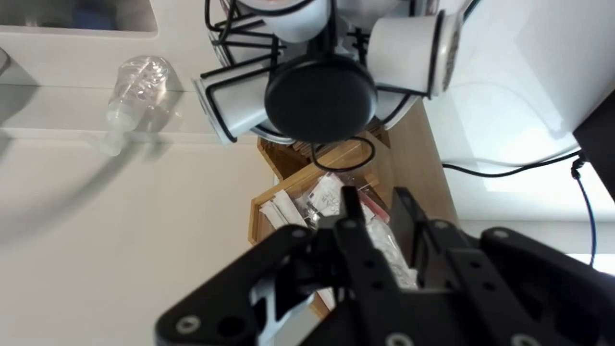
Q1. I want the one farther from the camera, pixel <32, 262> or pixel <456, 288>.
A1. pixel <32, 262>

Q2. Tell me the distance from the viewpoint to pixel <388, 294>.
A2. ~8.5 cm

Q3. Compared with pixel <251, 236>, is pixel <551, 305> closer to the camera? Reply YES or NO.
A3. YES

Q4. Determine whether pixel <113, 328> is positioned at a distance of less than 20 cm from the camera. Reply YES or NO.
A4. NO

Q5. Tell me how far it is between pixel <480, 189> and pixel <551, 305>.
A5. ~85.4 cm

